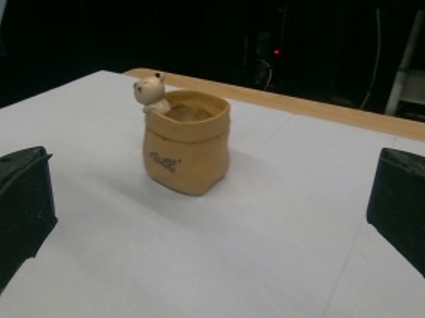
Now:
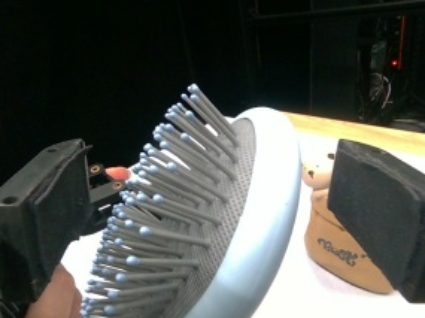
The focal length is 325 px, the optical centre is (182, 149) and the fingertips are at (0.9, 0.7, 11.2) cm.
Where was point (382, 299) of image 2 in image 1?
[196, 200]
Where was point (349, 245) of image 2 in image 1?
[170, 152]
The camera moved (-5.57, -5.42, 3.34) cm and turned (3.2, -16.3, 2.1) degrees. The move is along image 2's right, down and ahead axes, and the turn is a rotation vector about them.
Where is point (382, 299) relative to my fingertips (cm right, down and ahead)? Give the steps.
Same point in image 1: (196, 200)
Lens distortion: small
Corrected for the turn = (196, 200) rotated by (-3.2, 16.3, -2.1) degrees = (296, 220)
Shift in x = 296 − 382 = -86 px
Pixels from centre = 296 − 182 = 114 px
Depth = (focal length × move right − pixels from centre × move ahead) / shift = (325 × (-5.57) − 114 × 3.34) / (-86) = (-1810.25 − 380.76) / (-86) = -2191.01 / (-86) = 25.5 cm
Right of the camera ≈ 15.8 cm
Down from the camera ≈ 11.9 cm
Offset = (right, down, depth) − fingertips = (15.8, 11.9, 25.5) − (0.9, 0.7, 11.2) = (14.9, 11.2, 14.3) cm
Between the fingers? no
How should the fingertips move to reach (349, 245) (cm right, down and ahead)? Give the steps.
Same point in image 1: (170, 152)
Lens distortion: small
Corrected for the turn = (170, 152) rotated by (-3.2, 16.3, -2.1) degrees = (265, 169)
Shift in x = 265 − 349 = -84 px
Pixels from centre = 265 − 182 = 83 px
Depth = (focal length × move right − pixels from centre × move ahead) / shift = (325 × (-5.57) − 83 × 3.34) / (-84) = (-1810.25 − 277.22) / (-84) = -2087.47 / (-84) = 24.9 cm
Right of the camera ≈ 12.9 cm
Down from the camera ≈ 7.5 cm
Offset = (right, down, depth) − fingertips = (12.9, 7.5, 24.9) − (0.9, 0.7, 11.2) = (12.0, 6.8, 13.7) cm
Between the fingers? no
